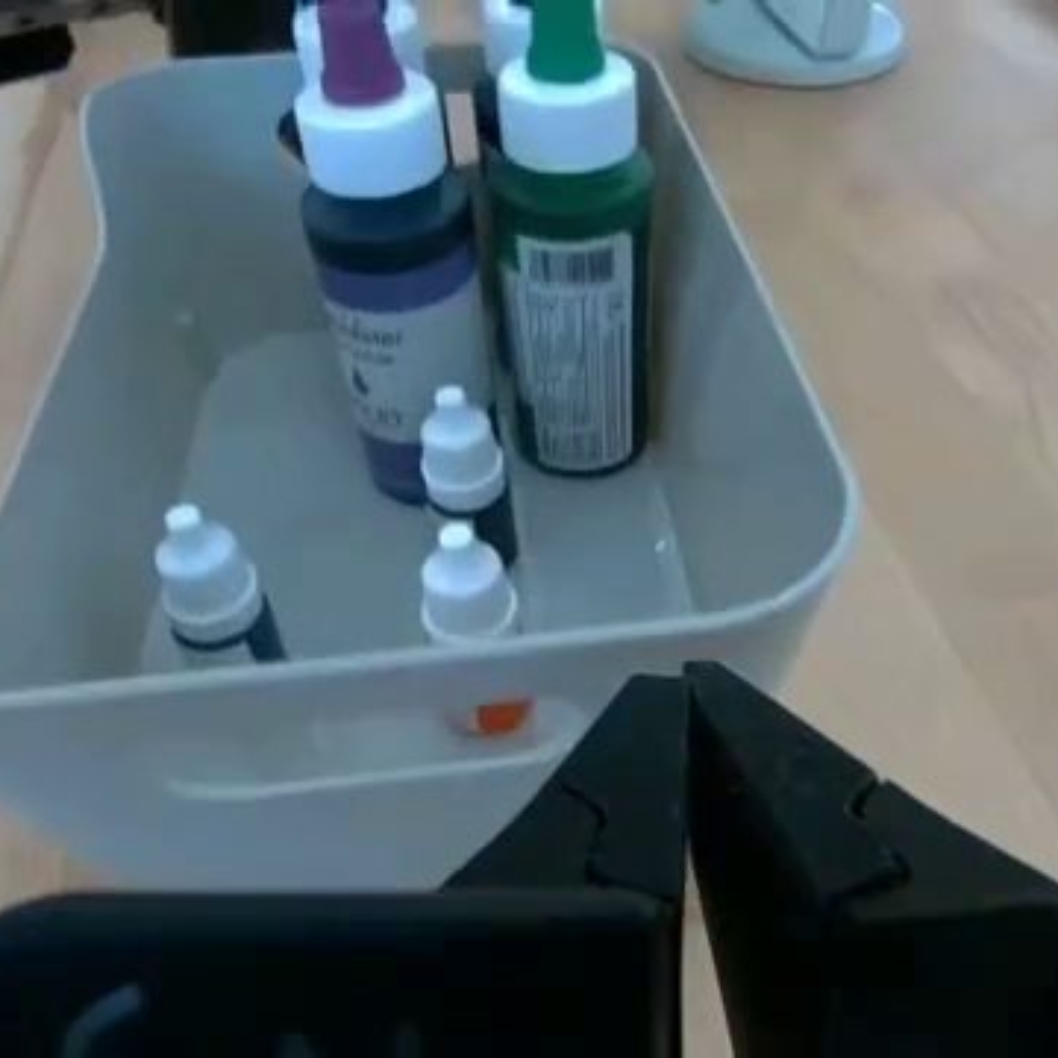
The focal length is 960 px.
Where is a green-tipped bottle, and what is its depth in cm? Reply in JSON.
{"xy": [574, 174], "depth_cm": 18.2}
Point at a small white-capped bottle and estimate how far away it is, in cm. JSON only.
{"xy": [462, 459], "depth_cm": 18.7}
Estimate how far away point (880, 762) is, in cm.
19.4
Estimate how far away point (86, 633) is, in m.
0.188
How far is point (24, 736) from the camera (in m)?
0.119
